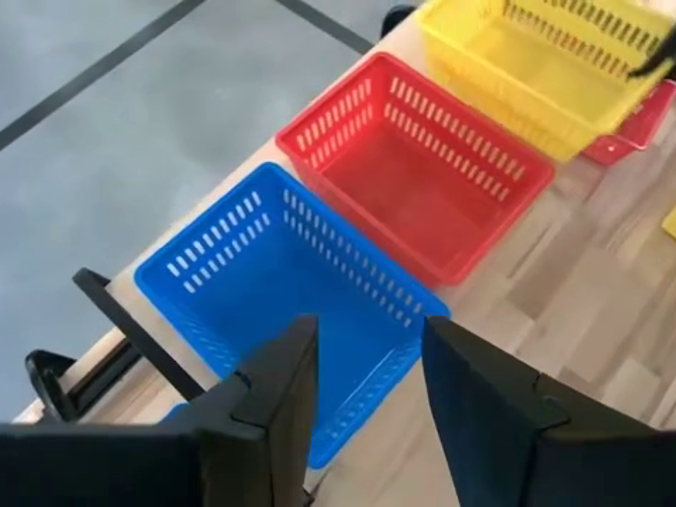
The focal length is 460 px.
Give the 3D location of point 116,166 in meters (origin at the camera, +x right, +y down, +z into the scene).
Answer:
(-0.762, -0.297, 1.559)

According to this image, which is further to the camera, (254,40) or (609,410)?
(254,40)

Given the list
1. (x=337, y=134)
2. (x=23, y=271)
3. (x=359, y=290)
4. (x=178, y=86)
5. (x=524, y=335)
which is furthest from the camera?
(x=178, y=86)

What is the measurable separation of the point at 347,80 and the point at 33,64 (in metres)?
1.946

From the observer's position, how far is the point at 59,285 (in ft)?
4.546

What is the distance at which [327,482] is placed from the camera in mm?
404

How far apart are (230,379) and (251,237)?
0.261m

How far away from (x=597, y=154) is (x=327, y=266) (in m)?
0.398

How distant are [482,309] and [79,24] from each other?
207.4 centimetres

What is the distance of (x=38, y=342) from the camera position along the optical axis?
1314mm

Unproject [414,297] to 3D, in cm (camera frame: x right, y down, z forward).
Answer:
(4.6, 2.7, 27.4)

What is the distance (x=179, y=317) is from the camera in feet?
0.889

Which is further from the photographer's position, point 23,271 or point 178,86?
point 178,86

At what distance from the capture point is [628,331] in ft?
1.520

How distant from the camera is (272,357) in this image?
8.2 centimetres

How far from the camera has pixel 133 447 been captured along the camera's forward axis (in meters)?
0.034

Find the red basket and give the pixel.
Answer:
(426, 168)

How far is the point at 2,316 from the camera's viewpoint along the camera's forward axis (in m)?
1.345
